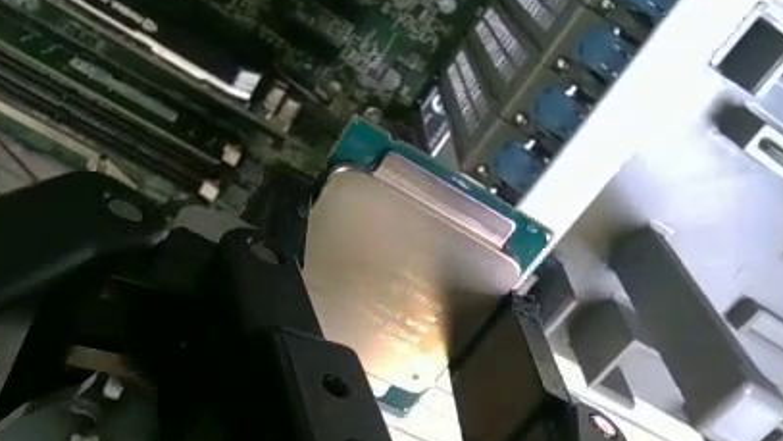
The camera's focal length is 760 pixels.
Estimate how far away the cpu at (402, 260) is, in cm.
15.0
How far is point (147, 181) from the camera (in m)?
0.364
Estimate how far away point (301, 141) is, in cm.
35.5
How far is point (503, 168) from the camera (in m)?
0.237
